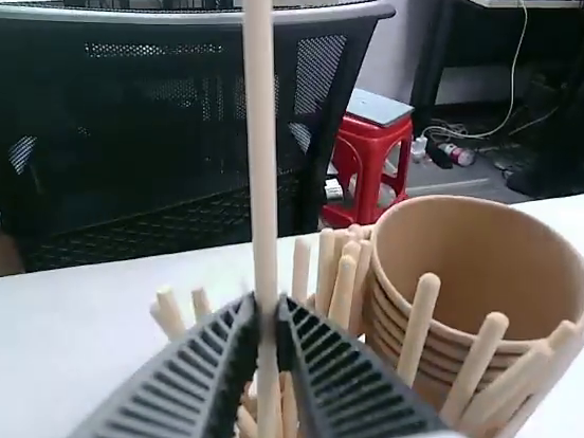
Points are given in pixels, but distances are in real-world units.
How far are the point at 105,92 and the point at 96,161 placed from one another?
83mm

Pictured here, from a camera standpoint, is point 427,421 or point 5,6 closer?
point 427,421

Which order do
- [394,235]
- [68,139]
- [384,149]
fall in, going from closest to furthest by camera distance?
1. [394,235]
2. [68,139]
3. [384,149]

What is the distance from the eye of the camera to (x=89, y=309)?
331 mm

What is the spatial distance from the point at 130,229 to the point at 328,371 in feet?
1.600

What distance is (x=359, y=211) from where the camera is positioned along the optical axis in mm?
1142

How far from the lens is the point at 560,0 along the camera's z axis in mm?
1348

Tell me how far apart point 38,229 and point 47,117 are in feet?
0.461

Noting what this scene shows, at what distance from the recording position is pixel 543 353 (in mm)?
133

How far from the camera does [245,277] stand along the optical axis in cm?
36.7

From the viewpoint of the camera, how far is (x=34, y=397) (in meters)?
0.280

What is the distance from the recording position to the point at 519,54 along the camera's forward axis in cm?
164.7

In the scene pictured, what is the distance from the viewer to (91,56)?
389 mm

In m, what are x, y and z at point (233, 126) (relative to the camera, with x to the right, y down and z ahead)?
(-0.060, -0.095, 0.487)

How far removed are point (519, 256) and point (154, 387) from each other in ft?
0.465

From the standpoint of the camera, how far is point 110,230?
0.535 meters

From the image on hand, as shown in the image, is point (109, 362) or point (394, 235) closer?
point (394, 235)

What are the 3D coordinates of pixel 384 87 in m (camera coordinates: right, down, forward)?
(0.360, -0.513, 1.873)

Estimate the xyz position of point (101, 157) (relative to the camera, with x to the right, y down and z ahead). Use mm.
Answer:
(-190, -61, 471)

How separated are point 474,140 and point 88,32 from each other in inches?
61.67

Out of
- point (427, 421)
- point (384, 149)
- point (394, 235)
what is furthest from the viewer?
point (384, 149)

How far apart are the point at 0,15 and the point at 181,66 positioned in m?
0.140
